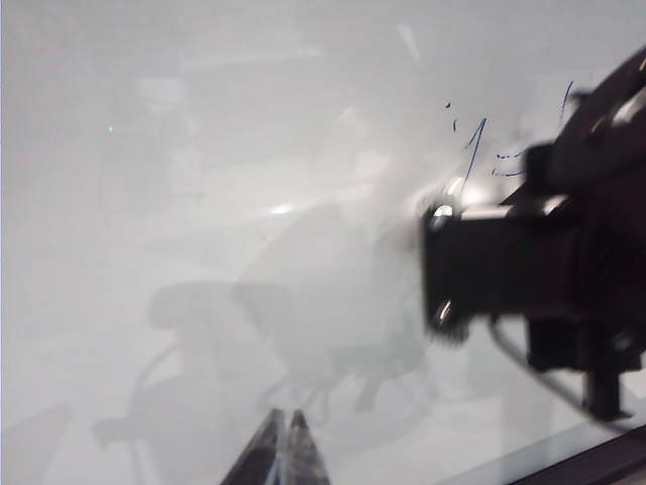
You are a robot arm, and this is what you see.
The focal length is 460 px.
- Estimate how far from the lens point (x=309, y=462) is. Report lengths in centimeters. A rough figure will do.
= 8
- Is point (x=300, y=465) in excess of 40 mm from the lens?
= Yes
